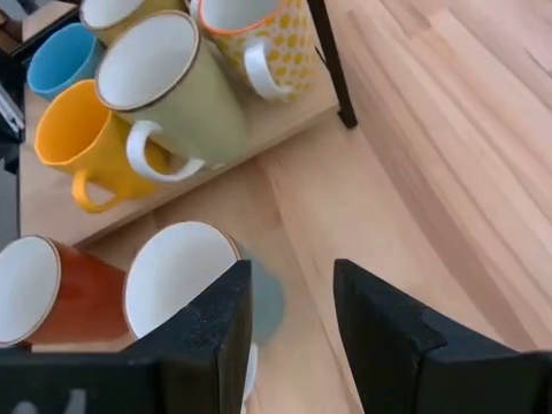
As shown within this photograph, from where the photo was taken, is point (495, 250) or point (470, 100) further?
point (470, 100)

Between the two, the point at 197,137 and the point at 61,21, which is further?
the point at 61,21

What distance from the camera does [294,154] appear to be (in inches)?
15.79

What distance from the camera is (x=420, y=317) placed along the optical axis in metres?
0.07

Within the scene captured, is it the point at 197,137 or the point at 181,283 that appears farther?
the point at 197,137

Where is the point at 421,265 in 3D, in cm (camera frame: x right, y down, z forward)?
(12.3, 4.9, 32.2)

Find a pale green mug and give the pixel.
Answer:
[167,85]

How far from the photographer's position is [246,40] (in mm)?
284

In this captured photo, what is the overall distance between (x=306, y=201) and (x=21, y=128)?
1.635 feet

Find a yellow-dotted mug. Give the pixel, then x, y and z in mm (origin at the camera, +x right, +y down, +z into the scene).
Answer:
[259,33], at (-13, -129, 280)

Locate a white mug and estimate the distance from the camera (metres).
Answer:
[178, 286], 0.268 metres

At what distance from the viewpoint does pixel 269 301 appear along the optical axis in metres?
0.35

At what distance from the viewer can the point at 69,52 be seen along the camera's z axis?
391mm

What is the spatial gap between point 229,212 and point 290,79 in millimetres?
150

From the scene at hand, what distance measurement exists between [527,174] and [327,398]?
251 millimetres

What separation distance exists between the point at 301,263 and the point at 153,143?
0.583 feet

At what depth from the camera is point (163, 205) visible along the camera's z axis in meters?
0.43

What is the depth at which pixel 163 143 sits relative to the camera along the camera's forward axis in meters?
0.32

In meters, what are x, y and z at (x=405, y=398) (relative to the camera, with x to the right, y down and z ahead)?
(0.022, 0.033, 0.065)

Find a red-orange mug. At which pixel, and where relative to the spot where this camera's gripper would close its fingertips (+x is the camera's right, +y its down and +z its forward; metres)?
(33,300), offset (-0.201, 0.056, 0.181)

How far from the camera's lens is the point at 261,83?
11.55 inches

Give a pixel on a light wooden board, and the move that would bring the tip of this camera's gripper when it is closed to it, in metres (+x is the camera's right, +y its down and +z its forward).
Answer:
(282, 121), offset (-0.001, -0.103, 0.257)
